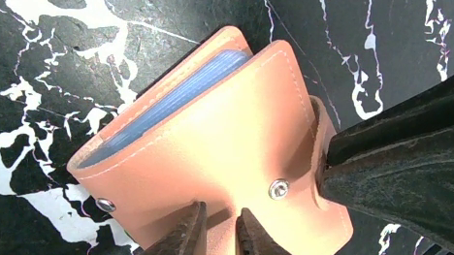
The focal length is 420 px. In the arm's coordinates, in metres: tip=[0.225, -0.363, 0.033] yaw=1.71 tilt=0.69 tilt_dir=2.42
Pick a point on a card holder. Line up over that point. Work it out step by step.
Card holder: at (224, 132)
Spot straight below the gripper: (217, 210)
Offset right in the image ≈ 0.002 m
Offset up in the image ≈ 0.031 m
Image right, in the arm's axes = (cos(yaw), sin(yaw)) = (cos(1.71), sin(1.71)) = (-0.139, 0.990)
Image up, in the arm's axes = (-sin(yaw), cos(yaw)) = (-0.990, -0.139)
Move = offset right × image right + offset up × image up = 0.002 × (-0.139, 0.990) + 0.031 × (-0.990, -0.139) = (-0.031, -0.002) m
New position = tip + move = (0.225, -0.363) + (-0.031, -0.002) = (0.194, -0.365) m
Length of the move = √((-0.031)² + (-0.002)²) = 0.031 m
Lined up before the move (within 0.02 m)? 0.031 ≥ 0.02, so no
